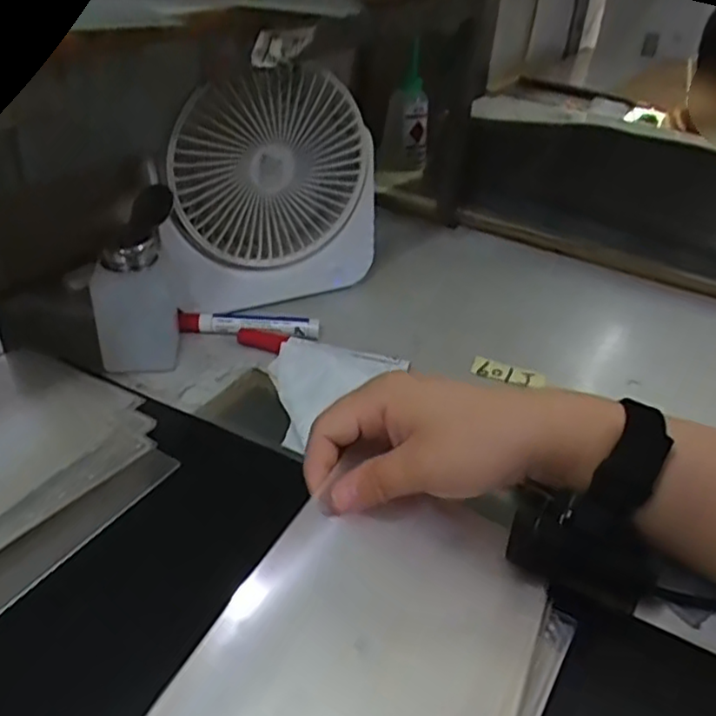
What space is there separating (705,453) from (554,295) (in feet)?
1.198

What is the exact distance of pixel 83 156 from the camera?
0.609m

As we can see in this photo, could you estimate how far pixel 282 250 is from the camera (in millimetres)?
578

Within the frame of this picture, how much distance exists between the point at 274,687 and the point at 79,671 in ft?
1.159

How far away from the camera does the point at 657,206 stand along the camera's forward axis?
685mm

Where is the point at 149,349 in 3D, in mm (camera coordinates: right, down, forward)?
(-157, -6, 506)

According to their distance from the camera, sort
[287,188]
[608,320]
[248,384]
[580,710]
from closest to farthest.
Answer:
[580,710] < [248,384] < [287,188] < [608,320]

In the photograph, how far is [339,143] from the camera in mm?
557

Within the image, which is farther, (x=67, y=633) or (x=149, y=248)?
(x=67, y=633)

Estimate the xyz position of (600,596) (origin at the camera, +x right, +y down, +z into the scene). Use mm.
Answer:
(127, 125, 352)

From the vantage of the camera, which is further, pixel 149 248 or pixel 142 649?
pixel 142 649

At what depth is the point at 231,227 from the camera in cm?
56.0

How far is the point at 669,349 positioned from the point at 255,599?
1.692 ft

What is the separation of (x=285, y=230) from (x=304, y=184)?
0.137ft

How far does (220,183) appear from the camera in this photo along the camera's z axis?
1.754 feet

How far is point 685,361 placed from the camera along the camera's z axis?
66.5 cm

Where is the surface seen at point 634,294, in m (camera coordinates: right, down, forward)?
(0.272, -0.063, 0.660)

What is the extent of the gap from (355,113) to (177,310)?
0.704 ft

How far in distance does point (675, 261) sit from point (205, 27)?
1.743 ft

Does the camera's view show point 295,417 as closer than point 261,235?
Yes

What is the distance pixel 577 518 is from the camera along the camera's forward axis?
13.46 inches

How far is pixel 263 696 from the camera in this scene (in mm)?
285

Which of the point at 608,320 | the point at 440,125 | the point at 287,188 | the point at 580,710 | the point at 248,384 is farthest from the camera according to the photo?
the point at 440,125
